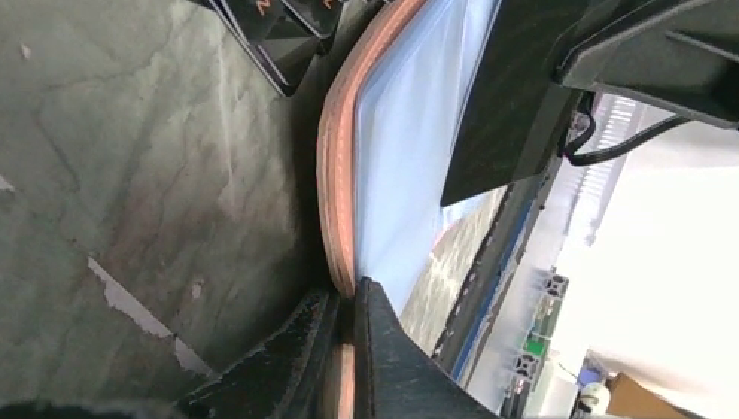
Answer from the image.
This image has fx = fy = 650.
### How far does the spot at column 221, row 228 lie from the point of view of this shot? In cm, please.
10.6 centimeters.

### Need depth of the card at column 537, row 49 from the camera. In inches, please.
7.6 inches.

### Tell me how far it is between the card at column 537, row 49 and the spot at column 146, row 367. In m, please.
0.145 meters.

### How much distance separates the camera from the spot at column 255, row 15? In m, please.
0.091 meters.

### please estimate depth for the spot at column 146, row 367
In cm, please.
9.9 centimeters.

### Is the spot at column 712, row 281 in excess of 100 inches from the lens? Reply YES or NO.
NO.

